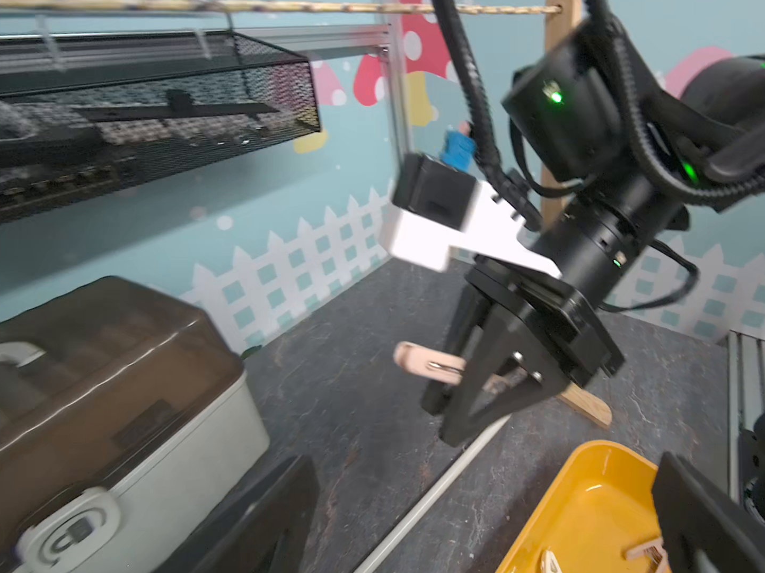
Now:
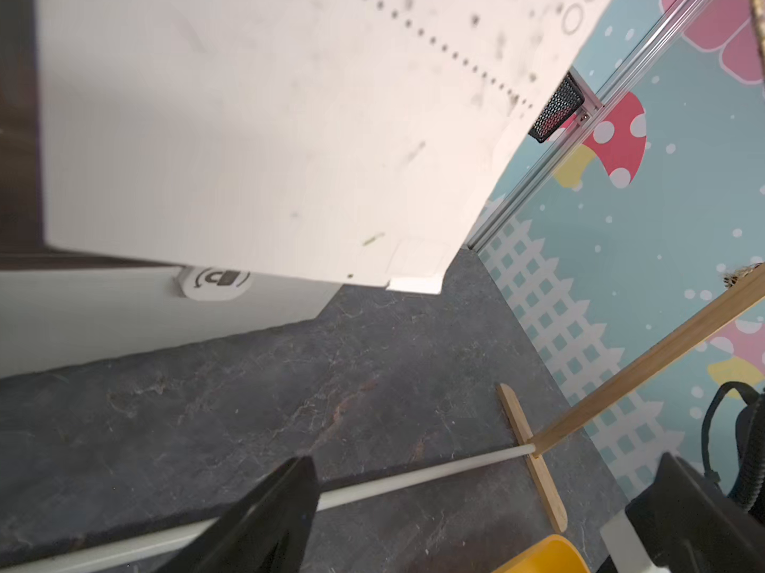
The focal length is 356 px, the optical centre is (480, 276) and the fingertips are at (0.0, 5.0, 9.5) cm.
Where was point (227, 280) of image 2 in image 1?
[82, 532]
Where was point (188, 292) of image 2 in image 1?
out of view
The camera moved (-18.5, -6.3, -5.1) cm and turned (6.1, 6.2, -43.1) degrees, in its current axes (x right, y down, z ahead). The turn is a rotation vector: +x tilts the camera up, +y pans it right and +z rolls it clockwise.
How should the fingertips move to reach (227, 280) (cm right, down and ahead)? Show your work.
In image 1: (82, 532)
Lens distortion: small
Corrected for the turn = (82, 532) rotated by (-6.1, -6.2, 43.1) degrees = (-138, 195)
Parallax in x = -138 - 227 = -365 px
Pixels from centre = -138 - 480 = -618 px
Depth = (focal length * move right - pixels from centre * move ahead) / parallax = (356 * (-18.5) - (-618) * (-5.1)) / (-365) = (-6586 - 3151.8) / (-365) = -9737.8 / (-365) = 26.7 cm
Right of the camera = (x - centre x) * depth / focal length = (227 - 480) * 26.7 / 356 = -19.0 cm
Down from the camera = (y - centre y) * depth / focal length = (280 - 276) * 26.7 / 356 = 0.3 cm
From the fingertips = (right, down, depth) - fingertips = (-19.0, 0.3, 26.7) - (0.0, 5.0, 9.5) = (-19.0, -4.7, 17.2) cm
Between the fingers? no
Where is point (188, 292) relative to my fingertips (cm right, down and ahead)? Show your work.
In image 1: out of view, so can't triangulate
Depth: about 25.5 cm
Right of the camera = (x - centre x) * depth / focal length = (188 - 480) * 25.5 / 356 = -20.9 cm
Down from the camera = (y - centre y) * depth / focal length = (292 - 276) * 25.5 / 356 = 1.1 cm
From the fingertips = (right, down, depth) - fingertips = (-20.9, 1.1, 25.5) - (0.0, 5.0, 9.5) = (-20.9, -3.9, 16.0) cm
Between the fingers? no
